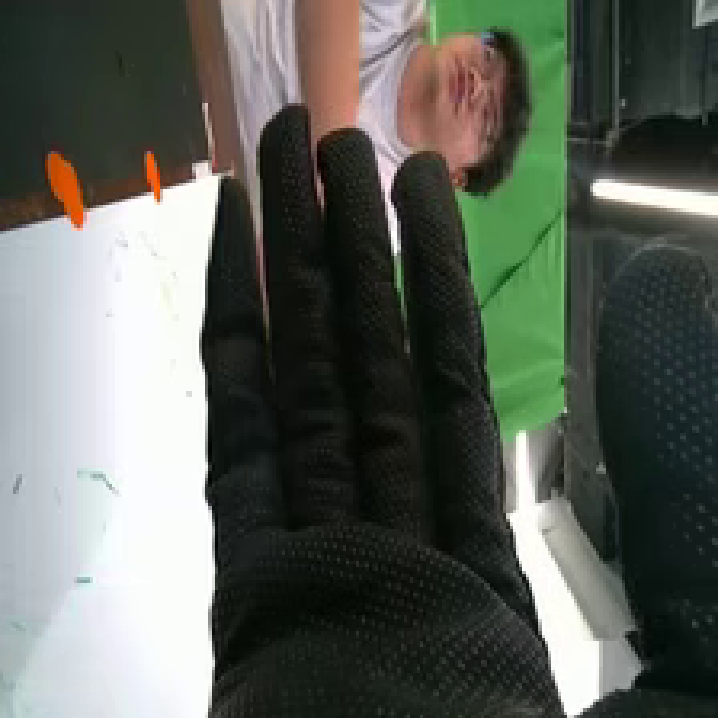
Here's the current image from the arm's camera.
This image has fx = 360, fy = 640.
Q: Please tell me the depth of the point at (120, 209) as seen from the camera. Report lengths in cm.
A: Depth: 21.1 cm.
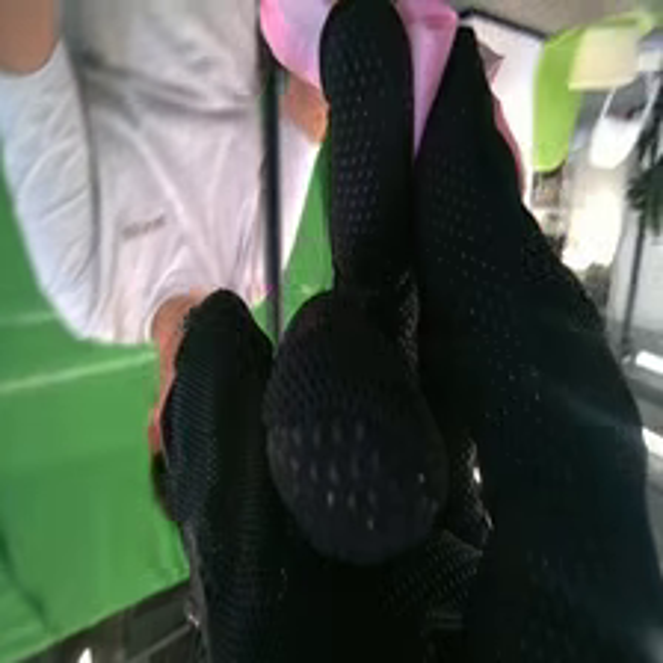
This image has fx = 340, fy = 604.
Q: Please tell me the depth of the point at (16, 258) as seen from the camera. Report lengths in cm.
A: Depth: 93.2 cm.
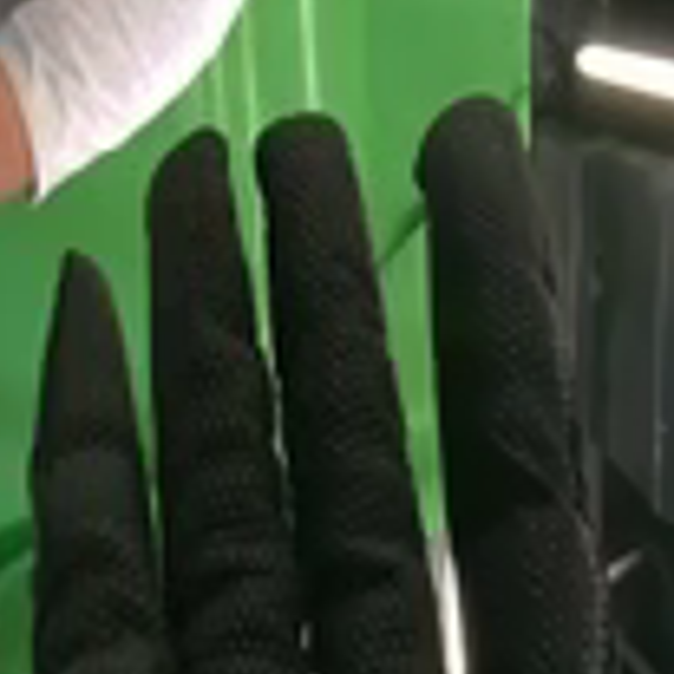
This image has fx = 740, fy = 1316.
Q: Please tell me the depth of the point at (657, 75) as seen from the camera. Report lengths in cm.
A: Depth: 245.6 cm.
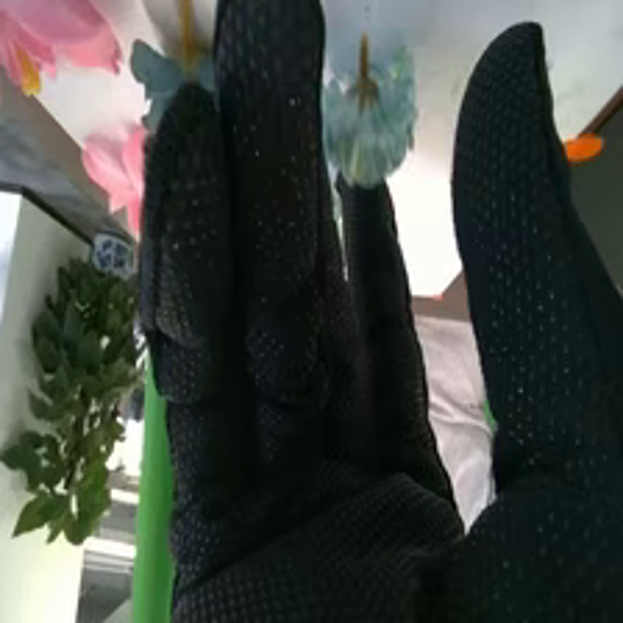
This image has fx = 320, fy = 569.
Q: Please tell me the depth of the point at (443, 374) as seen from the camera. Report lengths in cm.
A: Depth: 69.6 cm.
